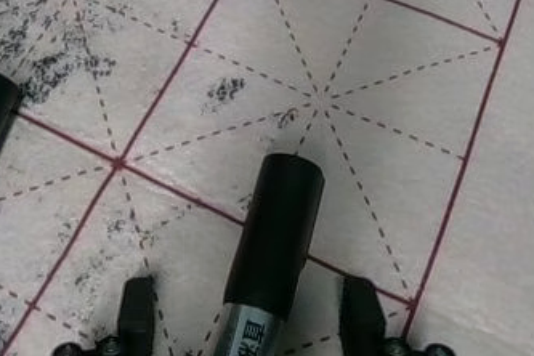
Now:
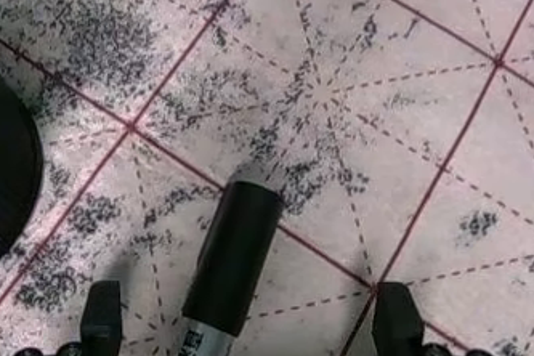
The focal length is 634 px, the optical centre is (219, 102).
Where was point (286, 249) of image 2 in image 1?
[28, 135]
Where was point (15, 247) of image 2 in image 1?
out of view
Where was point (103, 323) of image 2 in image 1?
on the gripper
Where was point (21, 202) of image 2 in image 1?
out of view
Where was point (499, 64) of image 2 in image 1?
out of view
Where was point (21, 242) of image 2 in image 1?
out of view
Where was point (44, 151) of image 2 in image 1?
out of view
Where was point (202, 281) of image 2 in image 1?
out of view
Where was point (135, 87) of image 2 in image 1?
out of view
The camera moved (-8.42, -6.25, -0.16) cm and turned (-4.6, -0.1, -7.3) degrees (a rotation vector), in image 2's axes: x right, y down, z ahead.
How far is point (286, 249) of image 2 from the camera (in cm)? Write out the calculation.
Same point in image 1: (28, 135)
Lens distortion: small
Corrected for the turn = (28, 135) rotated by (4.6, 0.1, 7.3) degrees = (30, 60)
Disparity in x = 30 - 286 = -256 px
Pixels from centre = 30 - 219 = -189 px
Depth = (focal length * move right - pixels from centre * move ahead) / disparity = (634 * (-8.42) - (-189) * (-0.16)) / (-256) = (-5338.28 - 30.24) / (-256) = -5368.52 / (-256) = 21.0 cm
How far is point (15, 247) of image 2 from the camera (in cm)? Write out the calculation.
Same point in image 1: out of view, so can't triangulate
Estimated depth ≈ 20.5 cm
